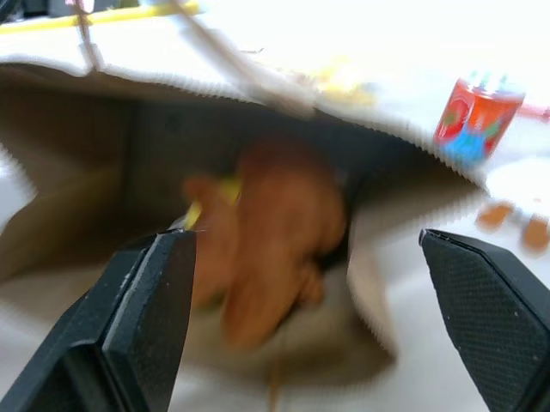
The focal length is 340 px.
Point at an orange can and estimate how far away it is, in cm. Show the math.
Location: (484, 103)
Edge pixels: (449, 98), (503, 131)
Apparent size = √((503 - 449)² + (131 - 98)²) = 63 px
True size ≈ 6.4 cm
Distance from the camera = focal length · true size / apparent size = 340 · 6.4 / 63 = 34.5 cm
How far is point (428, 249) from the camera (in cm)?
9.9
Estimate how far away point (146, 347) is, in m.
0.060
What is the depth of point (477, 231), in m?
0.254
